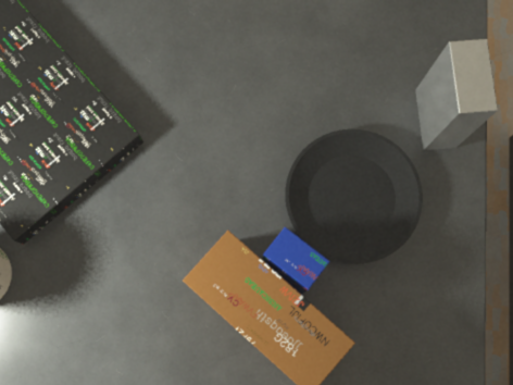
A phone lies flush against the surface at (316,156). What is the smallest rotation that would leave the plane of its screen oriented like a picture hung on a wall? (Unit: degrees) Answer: 59
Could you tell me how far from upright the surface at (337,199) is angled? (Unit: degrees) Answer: 90
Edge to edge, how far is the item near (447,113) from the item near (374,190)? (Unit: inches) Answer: 1.0
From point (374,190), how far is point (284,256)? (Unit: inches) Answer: 6.2
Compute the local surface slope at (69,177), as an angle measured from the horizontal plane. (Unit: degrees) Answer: 0
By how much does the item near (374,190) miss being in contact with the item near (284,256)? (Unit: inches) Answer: 0.4
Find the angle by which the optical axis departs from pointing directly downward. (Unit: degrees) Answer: 11
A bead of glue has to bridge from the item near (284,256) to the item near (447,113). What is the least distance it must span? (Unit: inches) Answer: 7.1
